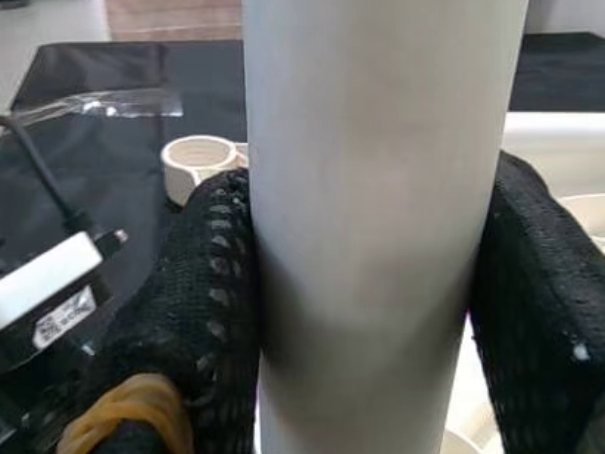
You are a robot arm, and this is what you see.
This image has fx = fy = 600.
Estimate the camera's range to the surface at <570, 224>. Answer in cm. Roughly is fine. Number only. 7
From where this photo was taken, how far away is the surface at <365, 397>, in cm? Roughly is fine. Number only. 8
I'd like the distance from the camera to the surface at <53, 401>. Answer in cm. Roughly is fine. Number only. 26
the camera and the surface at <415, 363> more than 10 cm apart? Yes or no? no
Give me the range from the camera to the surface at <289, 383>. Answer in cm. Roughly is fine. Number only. 9
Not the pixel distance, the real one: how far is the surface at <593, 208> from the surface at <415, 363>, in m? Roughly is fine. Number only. 0.36
